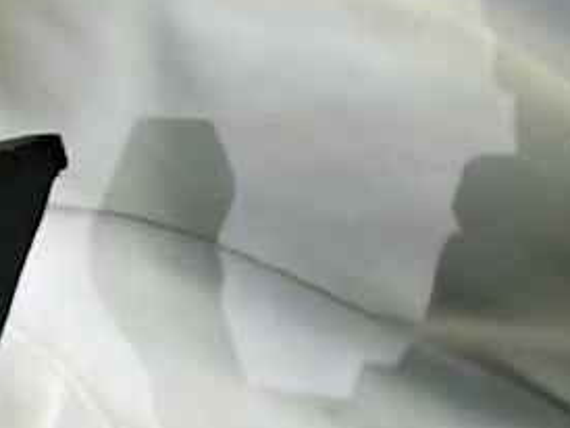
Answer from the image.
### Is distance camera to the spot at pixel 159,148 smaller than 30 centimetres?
yes

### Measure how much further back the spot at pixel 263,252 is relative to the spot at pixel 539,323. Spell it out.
two centimetres

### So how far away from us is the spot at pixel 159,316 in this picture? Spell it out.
thirteen centimetres

